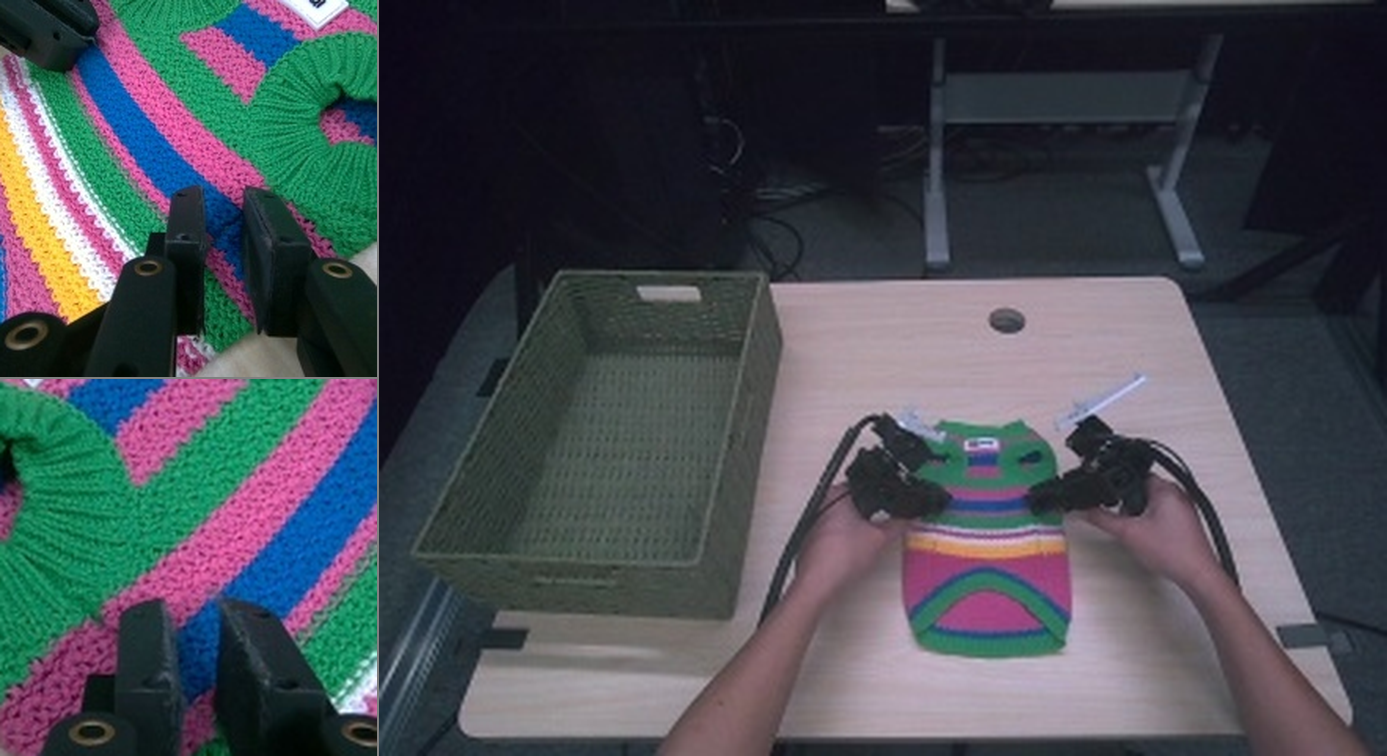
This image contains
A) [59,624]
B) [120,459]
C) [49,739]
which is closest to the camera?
[49,739]

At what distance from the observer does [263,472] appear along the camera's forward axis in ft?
0.446

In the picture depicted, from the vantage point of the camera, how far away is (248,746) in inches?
3.07

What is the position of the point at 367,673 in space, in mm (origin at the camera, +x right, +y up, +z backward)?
(39, -24, -124)

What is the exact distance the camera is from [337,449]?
0.142 metres

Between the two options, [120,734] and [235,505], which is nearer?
[120,734]

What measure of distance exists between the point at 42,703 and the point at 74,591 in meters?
0.021

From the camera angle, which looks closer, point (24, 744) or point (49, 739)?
point (49, 739)

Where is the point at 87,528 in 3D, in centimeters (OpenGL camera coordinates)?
(-1.9, 0.7, -10.2)

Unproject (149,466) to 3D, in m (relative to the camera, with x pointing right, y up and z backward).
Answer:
(-0.009, 0.023, -0.130)

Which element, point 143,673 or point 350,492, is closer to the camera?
point 143,673

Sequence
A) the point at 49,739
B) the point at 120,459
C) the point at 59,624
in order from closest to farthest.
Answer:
the point at 49,739, the point at 59,624, the point at 120,459

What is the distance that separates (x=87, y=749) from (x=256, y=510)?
0.081m

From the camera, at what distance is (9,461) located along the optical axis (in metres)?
0.109

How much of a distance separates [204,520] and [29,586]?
0.155ft

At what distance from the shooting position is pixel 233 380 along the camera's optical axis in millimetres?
143

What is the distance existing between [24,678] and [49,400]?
65mm

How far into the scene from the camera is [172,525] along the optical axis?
4.99 inches

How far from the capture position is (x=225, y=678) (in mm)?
91

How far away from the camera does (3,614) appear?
9.4 centimetres

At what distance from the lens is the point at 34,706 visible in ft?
0.334

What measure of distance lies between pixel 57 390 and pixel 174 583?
54 millimetres
